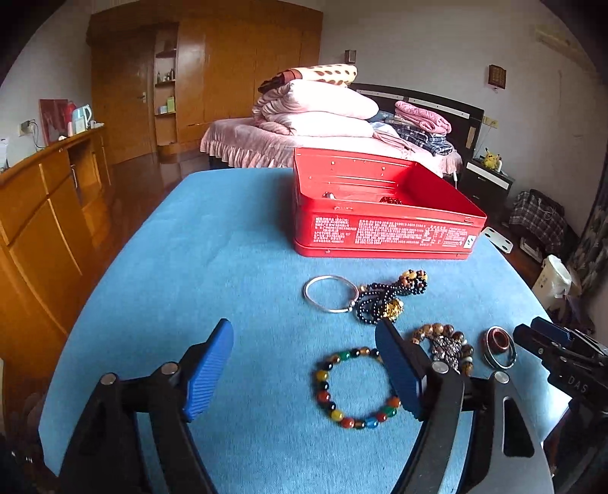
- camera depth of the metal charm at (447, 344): 0.160 metres
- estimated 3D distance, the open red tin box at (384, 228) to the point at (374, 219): 0.017 metres
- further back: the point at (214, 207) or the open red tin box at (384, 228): The point at (214, 207)
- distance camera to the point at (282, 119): 1.078 metres
